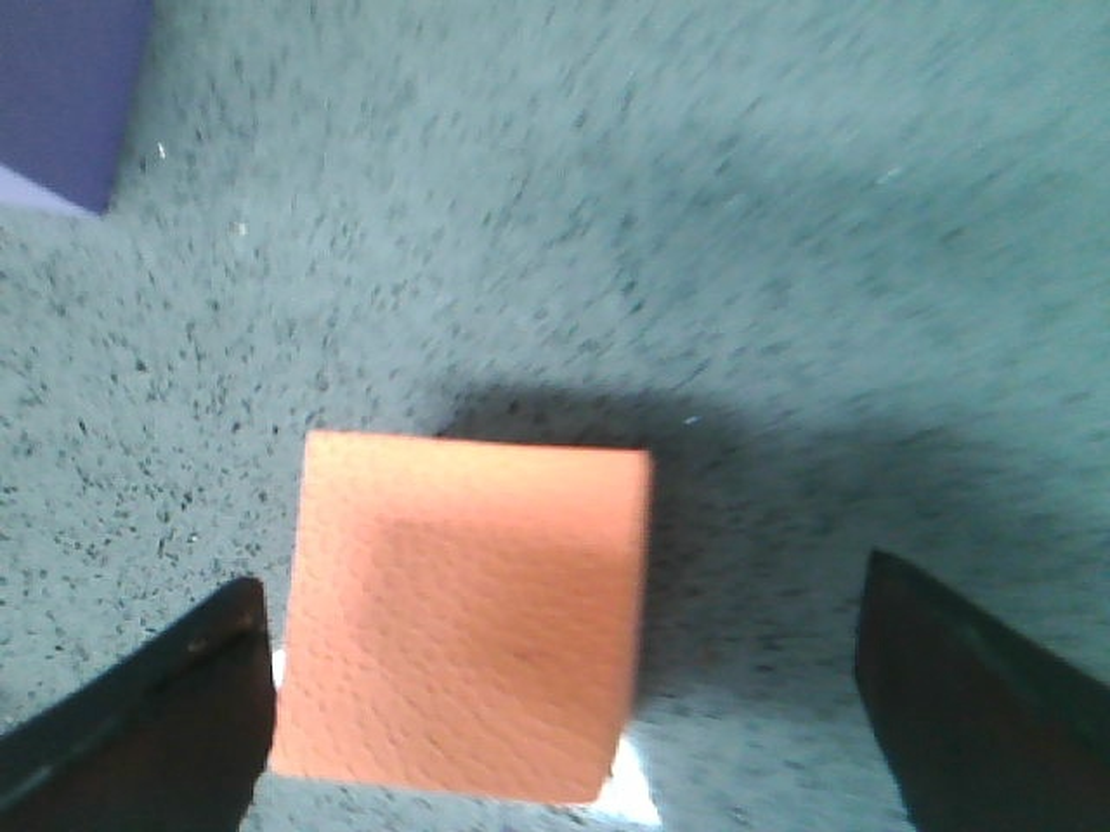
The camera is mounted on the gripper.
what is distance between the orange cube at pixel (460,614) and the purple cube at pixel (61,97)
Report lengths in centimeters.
Approximately 15.6 centimeters

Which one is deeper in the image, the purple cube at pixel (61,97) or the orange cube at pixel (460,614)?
The purple cube

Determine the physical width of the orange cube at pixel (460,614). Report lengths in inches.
Approximately 2.3 inches

